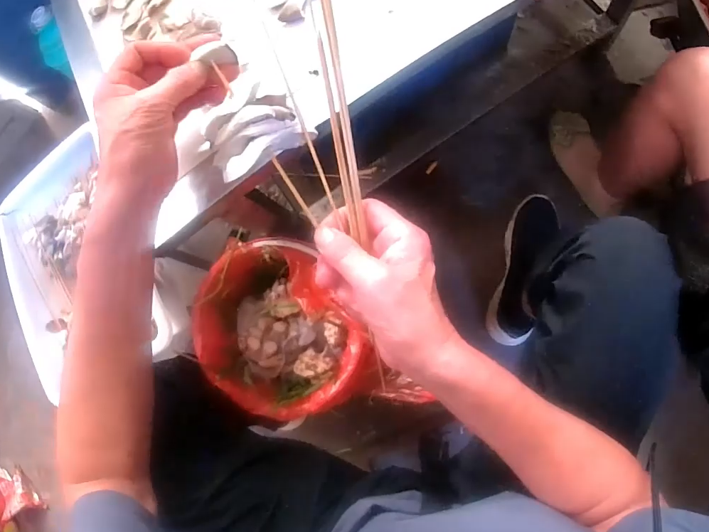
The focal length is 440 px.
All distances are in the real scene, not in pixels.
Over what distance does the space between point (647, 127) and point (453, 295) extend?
1.478ft

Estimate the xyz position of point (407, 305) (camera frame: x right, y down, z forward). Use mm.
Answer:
(33, 25, 273)

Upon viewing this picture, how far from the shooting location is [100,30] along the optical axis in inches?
14.45

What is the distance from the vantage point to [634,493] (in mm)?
258

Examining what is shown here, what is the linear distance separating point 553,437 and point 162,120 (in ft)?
1.138

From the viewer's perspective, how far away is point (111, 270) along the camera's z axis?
10.27 inches

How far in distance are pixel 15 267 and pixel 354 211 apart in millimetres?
600

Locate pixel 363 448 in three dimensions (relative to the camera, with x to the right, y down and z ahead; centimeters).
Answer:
(2.0, 34.4, 77.2)

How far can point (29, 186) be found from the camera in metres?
0.570

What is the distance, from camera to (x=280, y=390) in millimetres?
599

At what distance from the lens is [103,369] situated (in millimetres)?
262

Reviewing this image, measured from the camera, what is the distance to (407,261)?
288mm

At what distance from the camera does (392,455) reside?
0.753 metres

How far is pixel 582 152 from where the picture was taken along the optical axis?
723mm

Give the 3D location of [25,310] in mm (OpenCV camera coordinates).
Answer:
(-513, 75, 539)

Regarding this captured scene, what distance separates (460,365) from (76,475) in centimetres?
29.5
